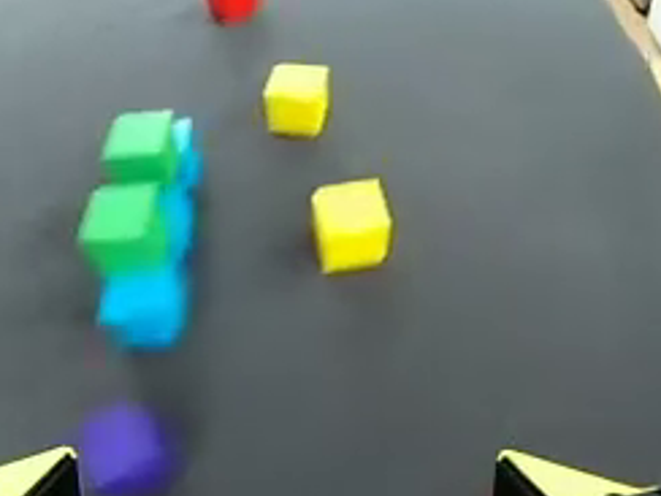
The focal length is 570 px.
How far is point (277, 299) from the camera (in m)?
0.285
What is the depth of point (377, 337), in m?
0.269
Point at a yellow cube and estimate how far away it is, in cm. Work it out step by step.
Position in the image: (350, 212)
Edge pixels: (345, 182), (360, 268)
Size in the image = √((360 - 345)² + (268 - 182)²) = 87 px
Actual size ≈ 4.3 cm
Distance = focal length · actual size / size in the image = 570 · 4.3 / 87 = 28.2 cm
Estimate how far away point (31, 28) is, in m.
0.455
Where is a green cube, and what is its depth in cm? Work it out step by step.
Position in the image: (123, 231)
Edge pixels: (123, 185), (123, 272)
Size in the image = 272 - 185 = 87 px
Actual size ≈ 3.9 cm
Distance = focal length · actual size / size in the image = 570 · 3.9 / 87 = 25.6 cm
